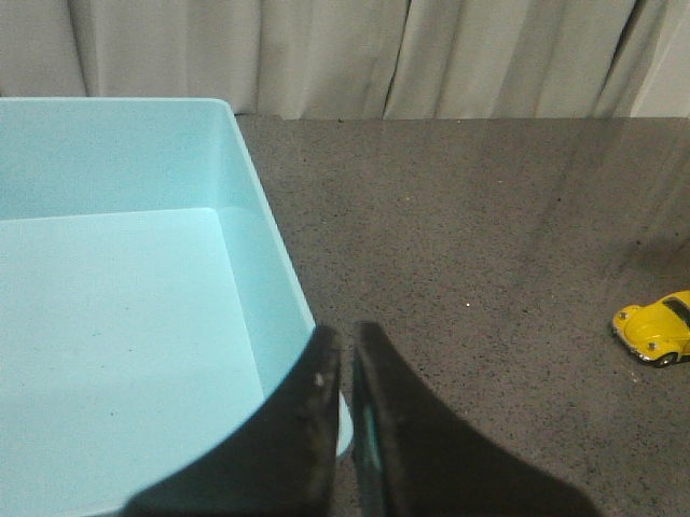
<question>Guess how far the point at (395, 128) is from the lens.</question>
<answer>27.0 inches</answer>
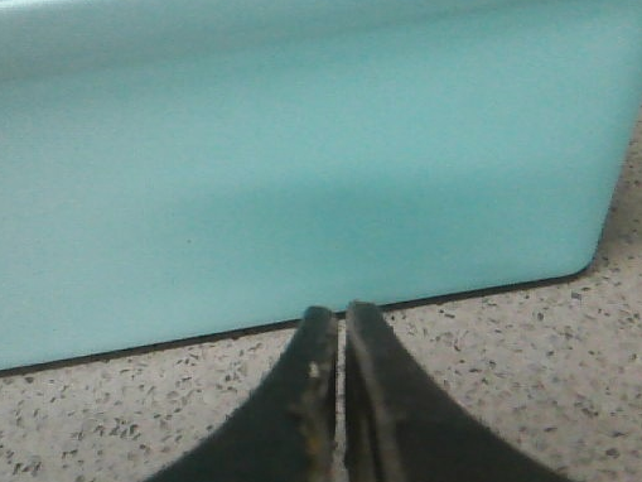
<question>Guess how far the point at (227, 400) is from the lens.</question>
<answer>6.7 inches</answer>
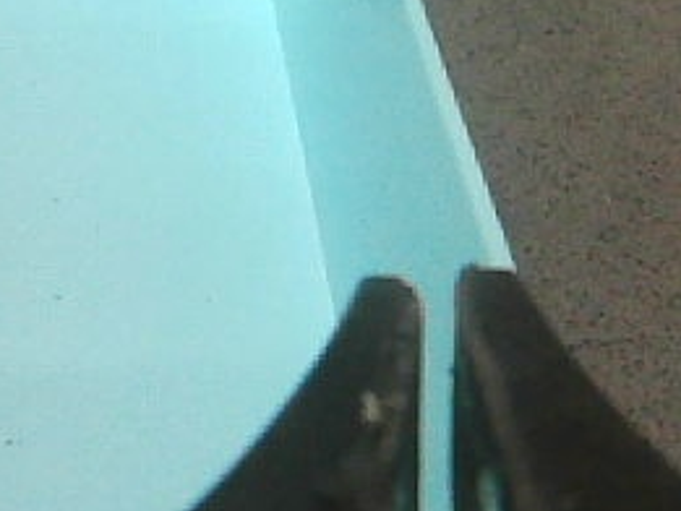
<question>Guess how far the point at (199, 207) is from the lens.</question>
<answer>15.6 inches</answer>
